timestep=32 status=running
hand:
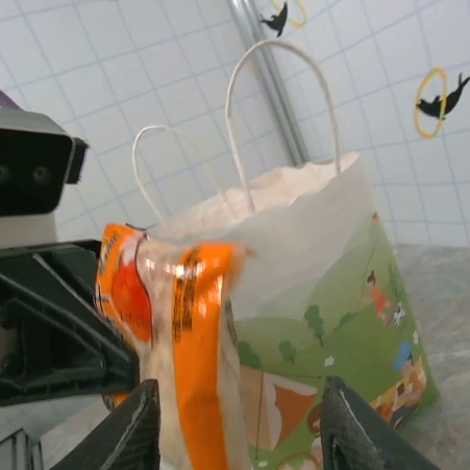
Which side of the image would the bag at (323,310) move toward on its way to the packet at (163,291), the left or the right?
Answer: Left.
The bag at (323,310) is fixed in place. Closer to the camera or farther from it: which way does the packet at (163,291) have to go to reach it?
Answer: Farther.
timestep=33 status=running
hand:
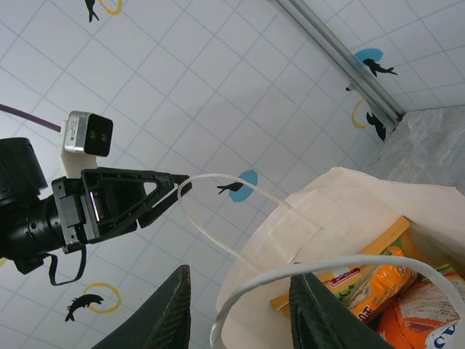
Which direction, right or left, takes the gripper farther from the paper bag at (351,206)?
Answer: Left.
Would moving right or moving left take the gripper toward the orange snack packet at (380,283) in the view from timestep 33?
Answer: Right.
